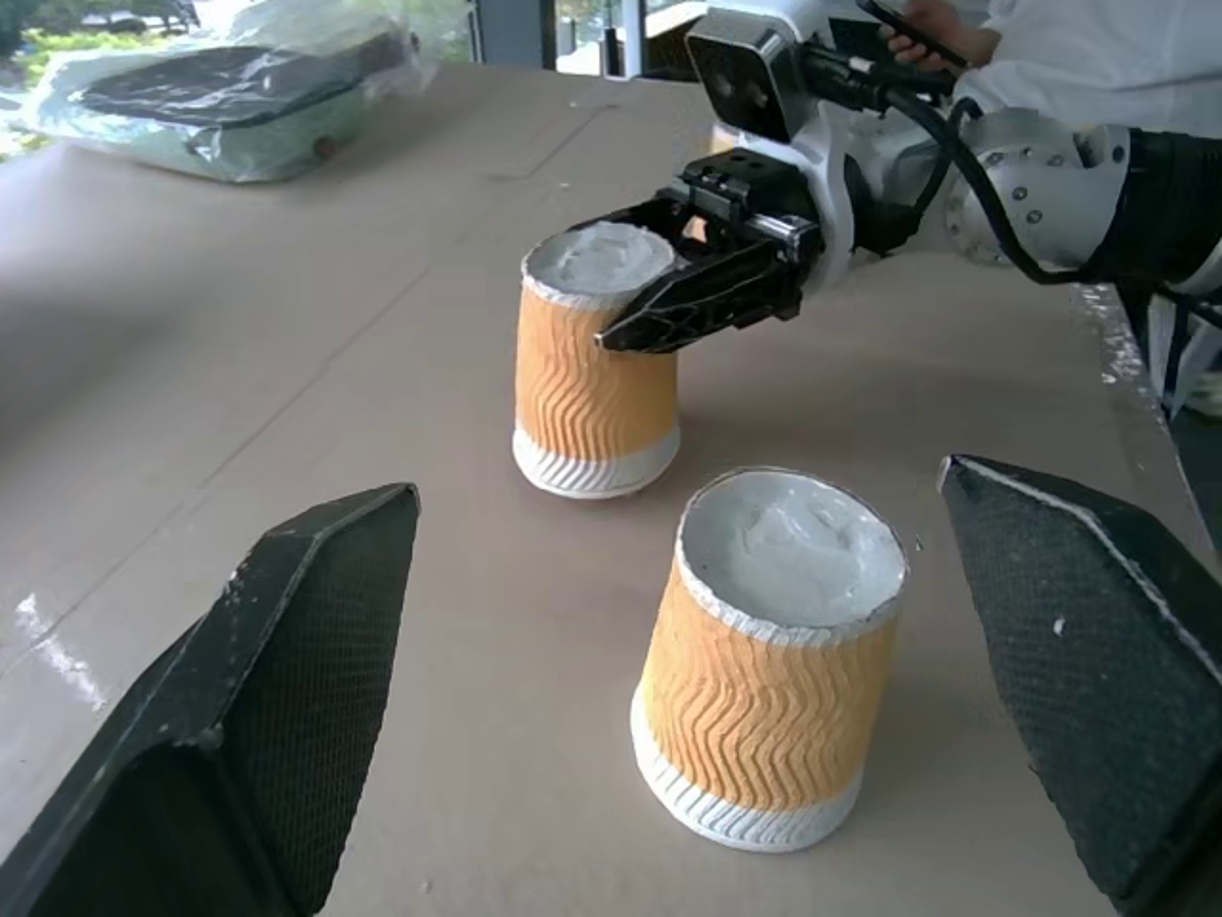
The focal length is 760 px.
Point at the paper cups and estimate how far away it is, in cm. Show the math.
Pixel: (596, 383)
Edge pixels: (595, 224), (595, 499)
Span in pixels = 499 - 224 = 275 px
True span ~ 10.4 cm
Depth = focal length * true span / span in pixels = 760 * 10.4 / 275 = 28.7 cm
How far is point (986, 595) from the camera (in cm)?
9.2
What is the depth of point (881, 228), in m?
0.302
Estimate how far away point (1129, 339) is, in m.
0.369
